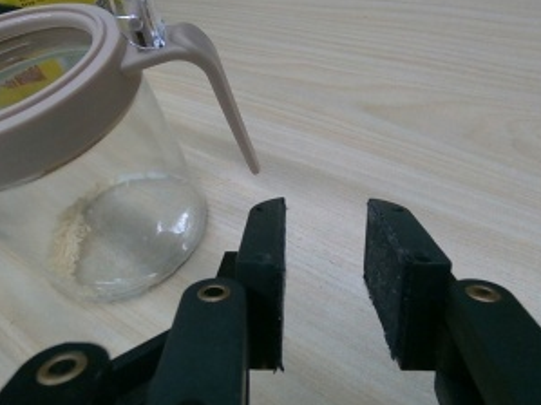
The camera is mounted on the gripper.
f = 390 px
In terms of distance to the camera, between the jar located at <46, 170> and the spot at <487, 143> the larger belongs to the spot at <487, 143>.
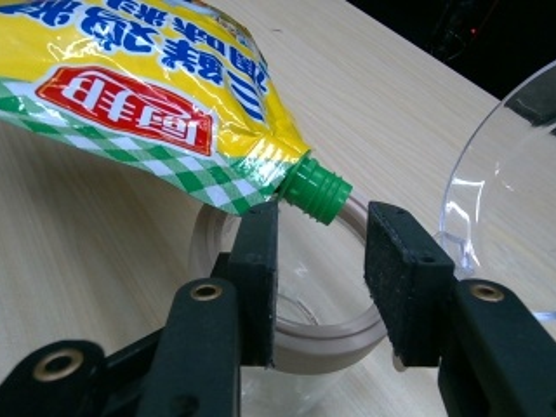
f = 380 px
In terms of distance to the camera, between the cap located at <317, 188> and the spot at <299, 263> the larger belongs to the spot at <299, 263>.
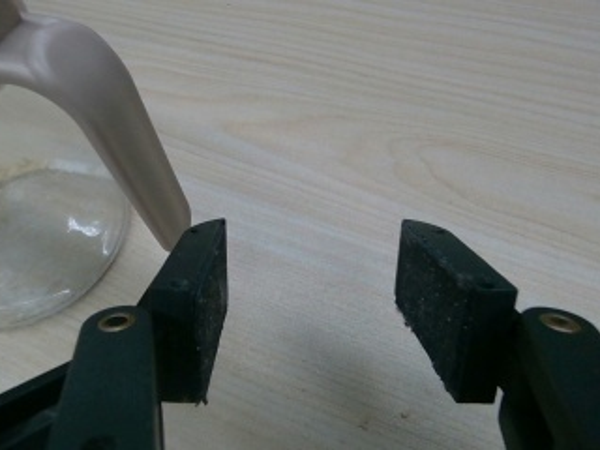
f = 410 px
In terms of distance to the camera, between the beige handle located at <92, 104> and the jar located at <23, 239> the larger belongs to the jar.
